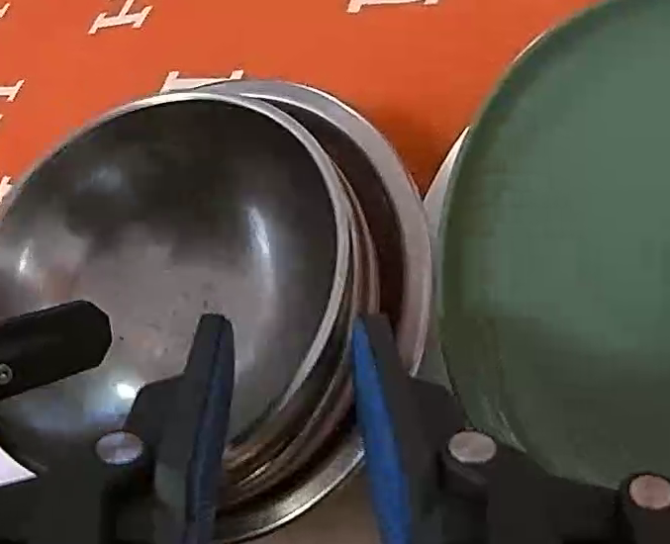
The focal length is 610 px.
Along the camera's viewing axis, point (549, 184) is 0.159 metres out.
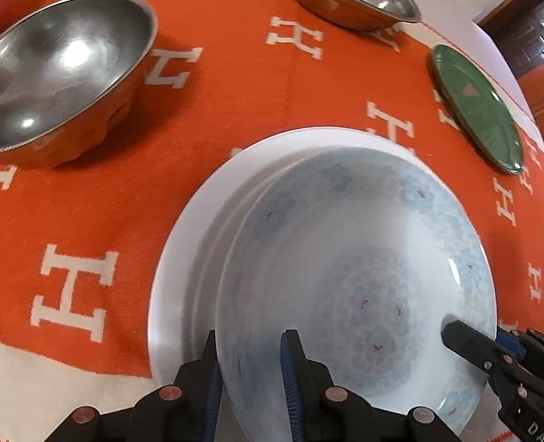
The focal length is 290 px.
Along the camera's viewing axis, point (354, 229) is 0.146 metres out.
